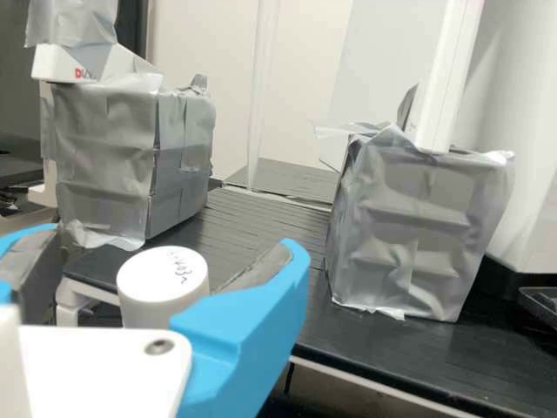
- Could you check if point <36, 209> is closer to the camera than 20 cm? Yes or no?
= No.
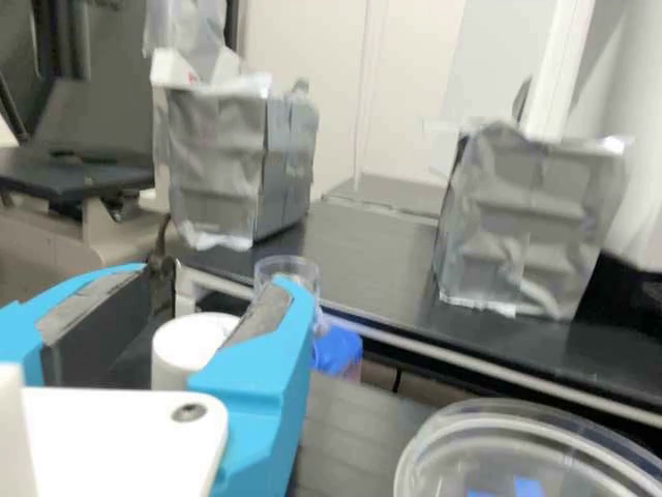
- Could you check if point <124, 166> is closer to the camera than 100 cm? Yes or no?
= Yes.
